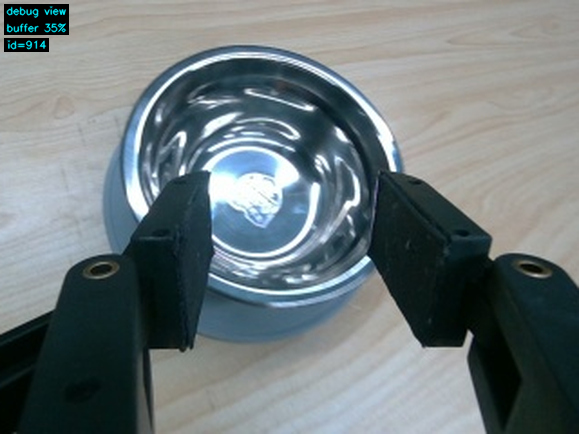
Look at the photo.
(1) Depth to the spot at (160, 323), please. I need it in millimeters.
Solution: 82 mm
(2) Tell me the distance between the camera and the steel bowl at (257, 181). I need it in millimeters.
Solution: 231 mm
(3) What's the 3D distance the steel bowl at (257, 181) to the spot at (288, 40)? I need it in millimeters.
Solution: 121 mm
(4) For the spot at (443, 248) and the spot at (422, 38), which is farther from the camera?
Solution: the spot at (422, 38)
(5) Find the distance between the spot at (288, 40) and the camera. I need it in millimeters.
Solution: 284 mm
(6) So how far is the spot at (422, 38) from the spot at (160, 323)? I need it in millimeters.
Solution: 325 mm
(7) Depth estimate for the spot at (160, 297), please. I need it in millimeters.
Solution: 81 mm
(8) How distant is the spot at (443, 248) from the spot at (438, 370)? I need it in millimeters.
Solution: 176 mm
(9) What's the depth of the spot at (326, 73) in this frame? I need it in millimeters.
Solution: 205 mm
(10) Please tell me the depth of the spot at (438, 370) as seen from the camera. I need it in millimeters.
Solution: 226 mm
